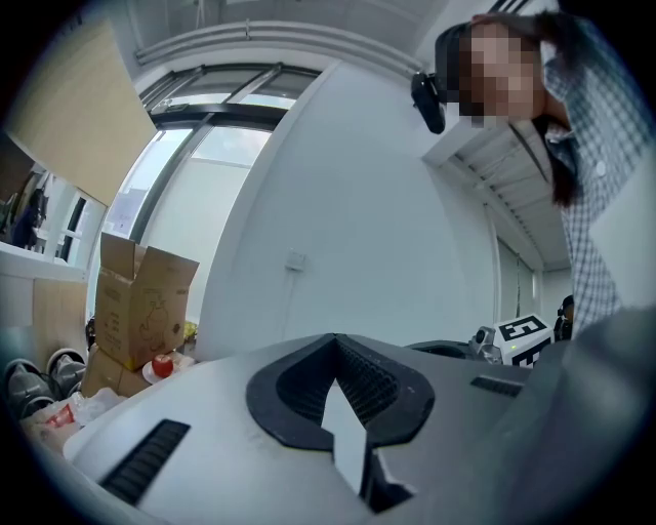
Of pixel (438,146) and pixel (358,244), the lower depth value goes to pixel (358,244).
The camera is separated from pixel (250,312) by 0.609 metres.
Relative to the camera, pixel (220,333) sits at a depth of 0.553 metres.
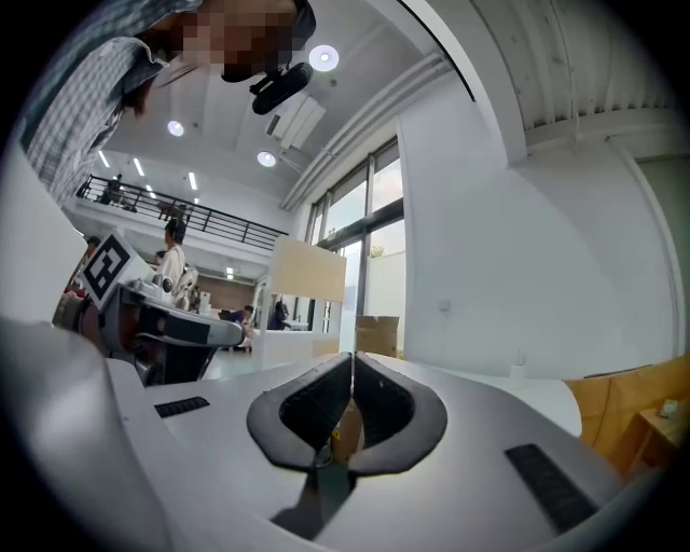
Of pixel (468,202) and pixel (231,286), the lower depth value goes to pixel (468,202).
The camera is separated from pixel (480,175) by 1.098 metres.
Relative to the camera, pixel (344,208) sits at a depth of 3.458 metres.
